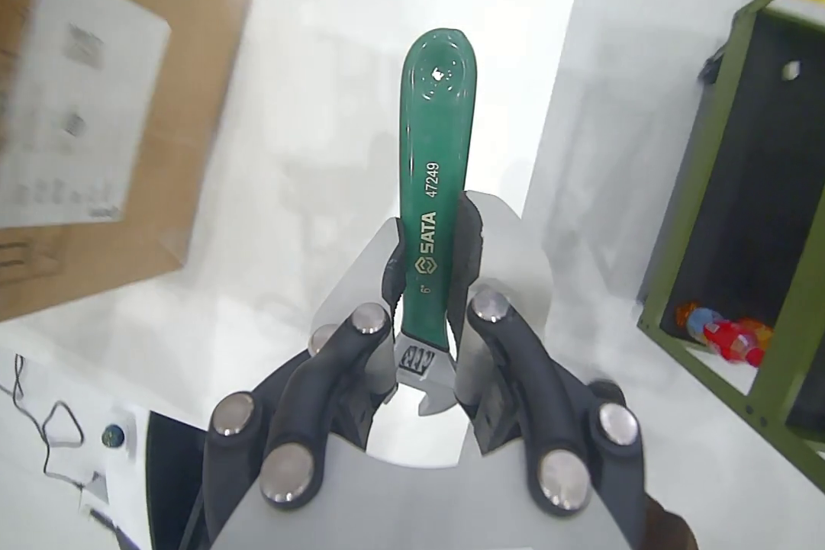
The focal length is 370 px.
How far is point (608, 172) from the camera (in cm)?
82.6
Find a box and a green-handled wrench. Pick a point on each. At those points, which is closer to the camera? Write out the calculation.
Box: pixel (100, 36), depth ≈ 18.1 cm
Green-handled wrench: pixel (439, 63), depth ≈ 10.6 cm
Depths: 10.6 < 18.1
Closer to the camera: green-handled wrench
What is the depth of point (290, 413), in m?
0.07
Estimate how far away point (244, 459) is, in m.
0.06
